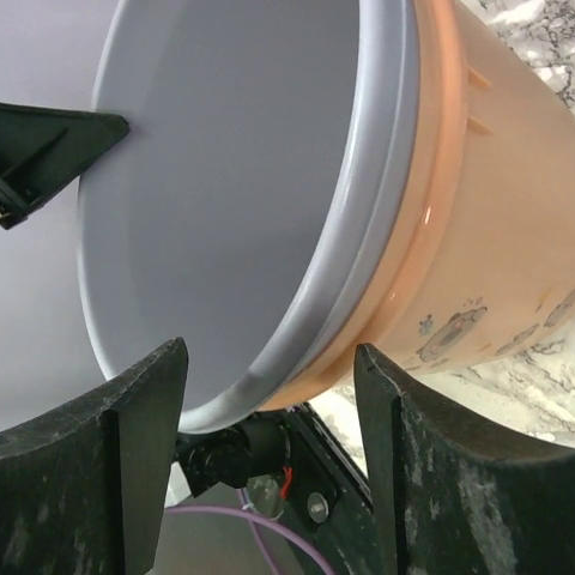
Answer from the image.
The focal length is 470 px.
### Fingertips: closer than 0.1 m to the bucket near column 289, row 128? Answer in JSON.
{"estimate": false}

